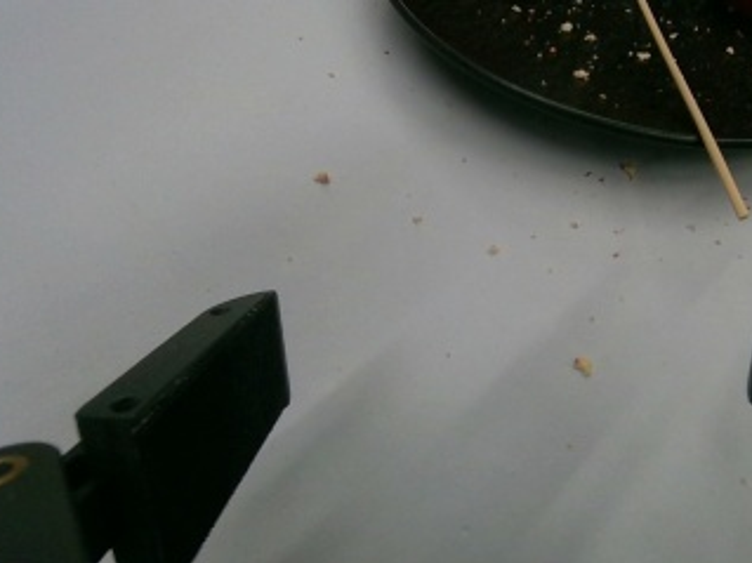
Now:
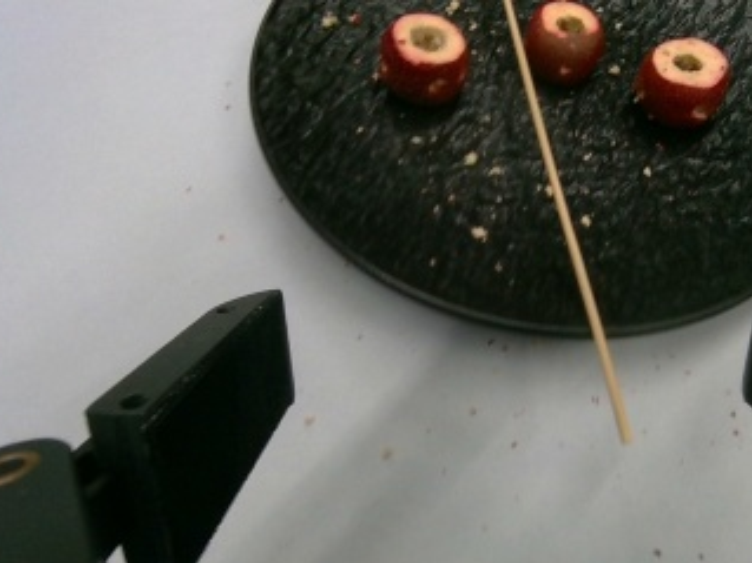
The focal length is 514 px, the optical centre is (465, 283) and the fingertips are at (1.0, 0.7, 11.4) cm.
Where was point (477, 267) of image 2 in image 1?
[584, 92]
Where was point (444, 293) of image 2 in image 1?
[559, 100]
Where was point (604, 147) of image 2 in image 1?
[688, 31]
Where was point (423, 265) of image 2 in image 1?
[535, 83]
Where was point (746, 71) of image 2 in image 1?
out of view
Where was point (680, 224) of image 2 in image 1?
out of view
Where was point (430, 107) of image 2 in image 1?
out of view
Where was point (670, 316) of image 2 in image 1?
out of view
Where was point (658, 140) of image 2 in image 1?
[738, 28]
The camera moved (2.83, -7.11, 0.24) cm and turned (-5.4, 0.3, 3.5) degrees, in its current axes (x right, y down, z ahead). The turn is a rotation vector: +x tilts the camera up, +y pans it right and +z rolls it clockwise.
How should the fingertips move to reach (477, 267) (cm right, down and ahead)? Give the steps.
Same point in image 1: (584, 92)
Lens distortion: small
Without the rotation = (584, 92) rotated by (5.4, -0.3, -3.5) degrees = (572, 28)
Shift in y = 28 - 267 = -239 px
Pixels from centre = 28 - 283 = -255 px
Depth = (focal length * move down - pixels from centre * move ahead) / shift = (514 * (-7.11) - (-255) * 0.24) / (-239) = (-3654.54 - (-61.2)) / (-239) = -3593.34 / (-239) = 15.0 cm
Right of the camera = (x - centre x) * depth / focal length = (477 - 465) * 15.0 / 514 = 0.4 cm
Down from the camera = (y - centre y) * depth / focal length = (267 - 283) * 15.0 / 514 = -0.5 cm
From the fingertips = (right, down, depth) - fingertips = (0.4, -0.5, 15.0) - (1.0, 0.7, 11.4) = (-0.6, -1.2, 3.6) cm
Between the fingers? no
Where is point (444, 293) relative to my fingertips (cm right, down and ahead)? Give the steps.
Same point in image 1: (559, 100)
Lens distortion: small
Without the rotation = (559, 100) rotated by (5.4, -0.3, -3.5) degrees = (547, 38)
Shift in y = 38 - 293 = -255 px
Pixels from centre = 38 - 283 = -245 px
Depth = (focal length * move down - pixels from centre * move ahead) / shift = (514 * (-7.11) - (-245) * 0.24) / (-255) = (-3654.54 - (-58.8)) / (-255) = -3595.74 / (-255) = 14.1 cm
Right of the camera = (x - centre x) * depth / focal length = (444 - 465) * 14.1 / 514 = -0.6 cm
Down from the camera = (y - centre y) * depth / focal length = (293 - 283) * 14.1 / 514 = 0.3 cm
From the fingertips = (right, down, depth) - fingertips = (-0.6, 0.3, 14.1) - (1.0, 0.7, 11.4) = (-1.6, -0.4, 2.7) cm
Between the fingers? no
